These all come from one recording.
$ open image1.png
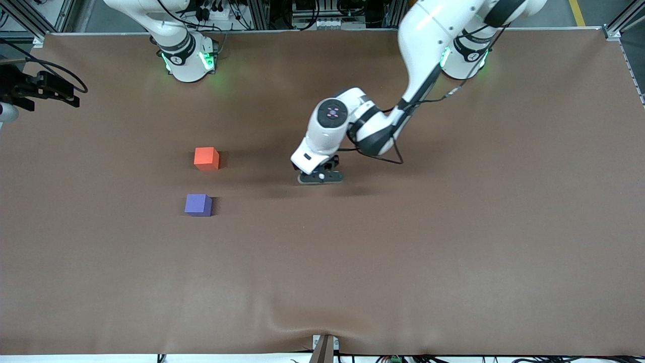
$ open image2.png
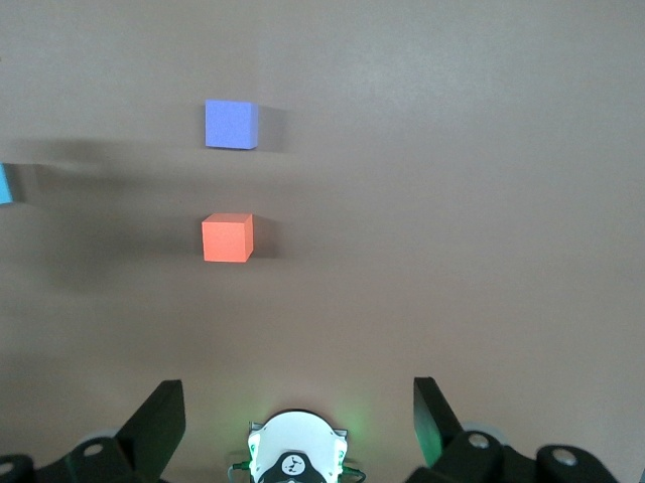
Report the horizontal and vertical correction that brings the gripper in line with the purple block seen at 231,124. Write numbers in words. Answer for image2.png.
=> Eleven centimetres to the left and eighteen centimetres up.
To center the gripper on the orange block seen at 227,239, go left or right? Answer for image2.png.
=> Left.
